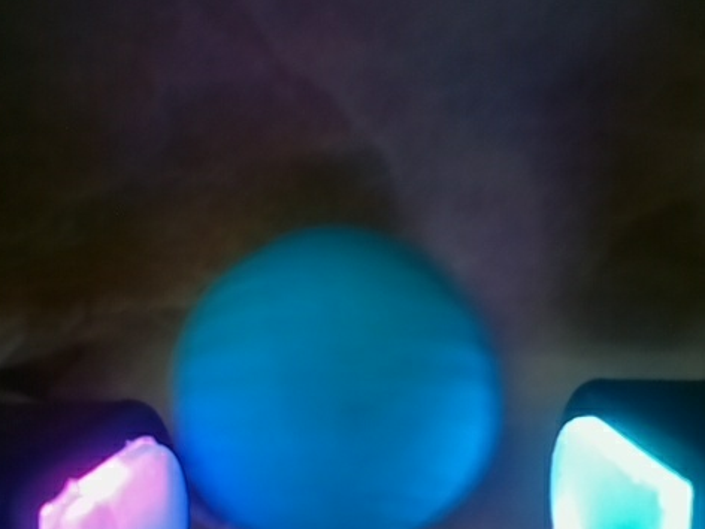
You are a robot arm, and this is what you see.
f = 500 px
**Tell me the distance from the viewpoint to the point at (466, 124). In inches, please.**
3.5 inches.

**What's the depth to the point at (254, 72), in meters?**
0.092 meters.

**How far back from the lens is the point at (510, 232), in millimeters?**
88 millimeters.

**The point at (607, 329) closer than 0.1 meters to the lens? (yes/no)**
Yes.

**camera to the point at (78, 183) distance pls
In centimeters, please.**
9.3 centimeters.

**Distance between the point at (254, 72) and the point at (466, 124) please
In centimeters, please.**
4.1 centimeters.

